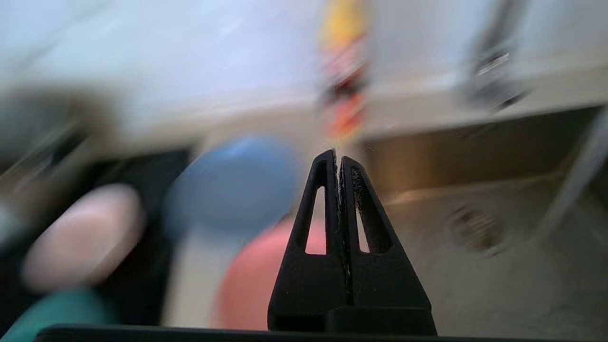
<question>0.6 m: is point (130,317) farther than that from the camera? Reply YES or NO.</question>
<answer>NO</answer>
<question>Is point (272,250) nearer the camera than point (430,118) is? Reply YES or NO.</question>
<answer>YES</answer>
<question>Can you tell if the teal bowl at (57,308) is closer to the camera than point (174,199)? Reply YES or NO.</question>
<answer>YES</answer>
